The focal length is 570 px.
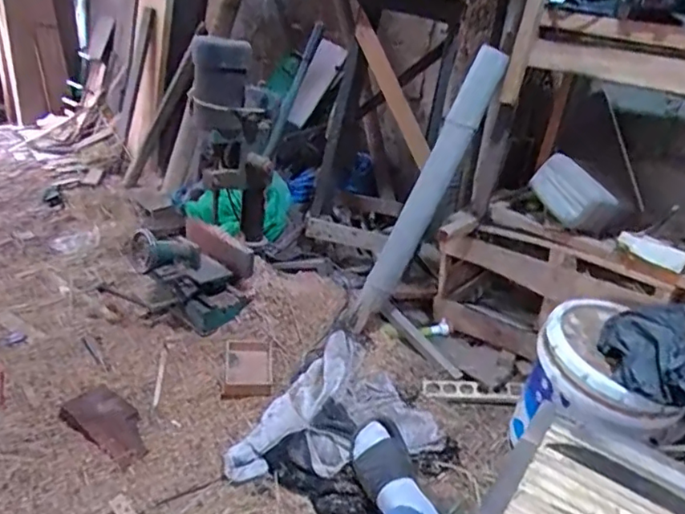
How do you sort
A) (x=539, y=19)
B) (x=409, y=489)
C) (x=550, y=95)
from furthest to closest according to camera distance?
(x=550, y=95) → (x=539, y=19) → (x=409, y=489)

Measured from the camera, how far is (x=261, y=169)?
1.511 metres

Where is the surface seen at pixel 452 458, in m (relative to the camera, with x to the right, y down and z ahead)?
(0.251, 0.458, 1.287)

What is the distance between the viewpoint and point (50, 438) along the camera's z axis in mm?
1189

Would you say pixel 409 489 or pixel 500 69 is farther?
pixel 500 69

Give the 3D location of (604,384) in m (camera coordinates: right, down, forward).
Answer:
(0.500, 0.243, 1.081)

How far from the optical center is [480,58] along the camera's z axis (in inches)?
53.21

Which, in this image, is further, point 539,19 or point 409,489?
point 539,19

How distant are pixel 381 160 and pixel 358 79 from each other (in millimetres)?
317

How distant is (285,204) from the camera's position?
2.005 meters

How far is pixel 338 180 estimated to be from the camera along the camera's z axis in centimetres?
216.0

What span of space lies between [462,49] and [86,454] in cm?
175.5

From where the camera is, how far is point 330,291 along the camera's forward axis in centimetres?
176.5

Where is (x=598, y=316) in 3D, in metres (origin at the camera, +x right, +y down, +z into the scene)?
(0.564, 0.132, 1.247)

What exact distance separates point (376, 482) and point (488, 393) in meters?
0.500

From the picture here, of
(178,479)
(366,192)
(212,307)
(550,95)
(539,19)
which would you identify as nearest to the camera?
(178,479)

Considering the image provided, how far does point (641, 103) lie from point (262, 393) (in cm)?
139.8

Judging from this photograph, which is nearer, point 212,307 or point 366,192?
point 212,307

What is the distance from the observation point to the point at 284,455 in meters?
1.188

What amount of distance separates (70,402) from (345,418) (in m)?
0.622

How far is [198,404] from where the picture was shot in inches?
52.14

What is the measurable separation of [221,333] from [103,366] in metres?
0.300

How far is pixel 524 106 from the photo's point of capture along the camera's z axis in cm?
180.6
